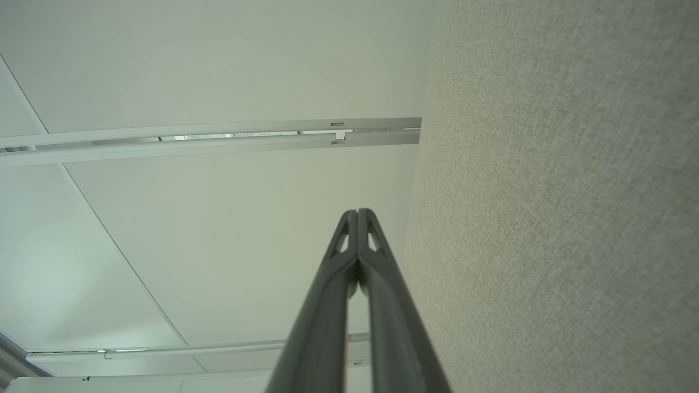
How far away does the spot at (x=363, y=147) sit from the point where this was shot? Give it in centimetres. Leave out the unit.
71.2

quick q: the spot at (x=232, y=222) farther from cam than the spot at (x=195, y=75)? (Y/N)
Y

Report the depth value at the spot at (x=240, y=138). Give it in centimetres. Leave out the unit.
65.2

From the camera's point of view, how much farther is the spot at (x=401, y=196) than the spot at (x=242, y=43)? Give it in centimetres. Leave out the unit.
24.2

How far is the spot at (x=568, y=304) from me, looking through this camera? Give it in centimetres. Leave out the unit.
14.8

